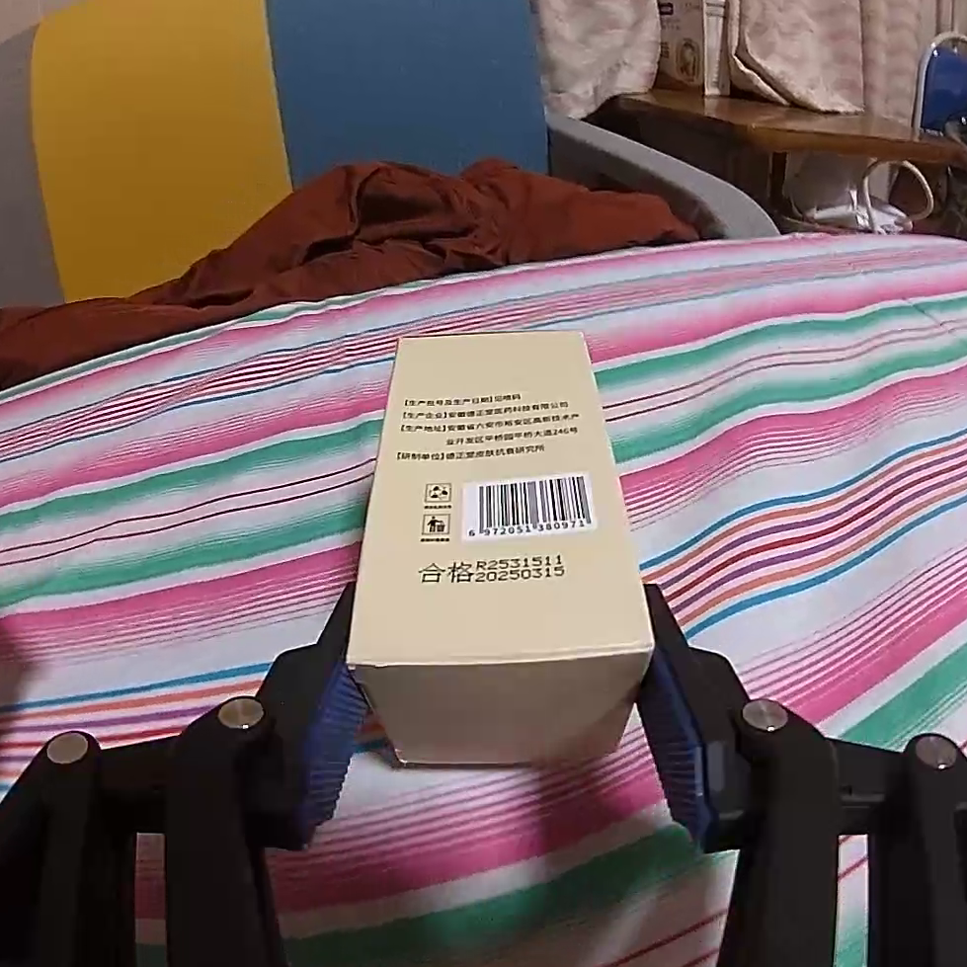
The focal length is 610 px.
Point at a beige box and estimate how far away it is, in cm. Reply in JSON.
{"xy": [500, 639], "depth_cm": 9.3}
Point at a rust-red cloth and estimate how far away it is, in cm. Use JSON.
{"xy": [362, 228], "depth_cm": 48.0}
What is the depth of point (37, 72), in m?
0.57
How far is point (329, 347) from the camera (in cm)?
29.1
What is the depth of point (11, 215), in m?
0.63
